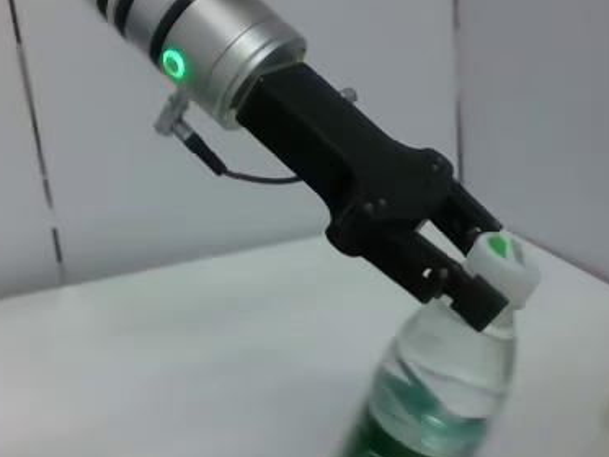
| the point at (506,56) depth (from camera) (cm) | 88.9 |
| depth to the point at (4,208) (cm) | 86.9 |
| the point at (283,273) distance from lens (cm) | 88.5 |
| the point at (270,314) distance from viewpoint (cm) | 80.3 |
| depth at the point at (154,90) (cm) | 88.2 |
